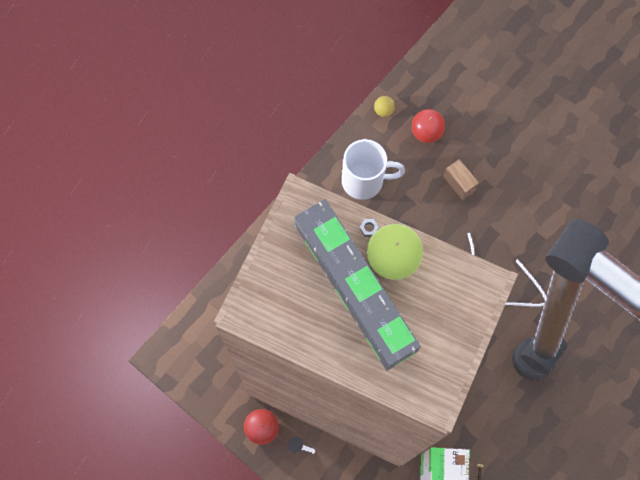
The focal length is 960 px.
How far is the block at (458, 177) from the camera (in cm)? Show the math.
True size ≈ 6.2 cm
Endpoints: (450, 166), (470, 192)
Size in pixels = √((470 - 450)² + (192 - 166)²) = 33 px
Distance = focal length · true size / size in pixels = 960 · 6.2 / 33 = 180.4 cm
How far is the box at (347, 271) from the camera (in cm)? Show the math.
True size ≈ 20.6 cm
Endpoints: (307, 209), (404, 359)
Size in pixels = √((404 - 307)² + (359 - 209)²) = 179 px
Distance = focal length · true size / size in pixels = 960 · 20.6 / 179 = 110.5 cm
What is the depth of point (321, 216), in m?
1.110
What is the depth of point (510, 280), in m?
1.131
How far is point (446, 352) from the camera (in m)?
1.106
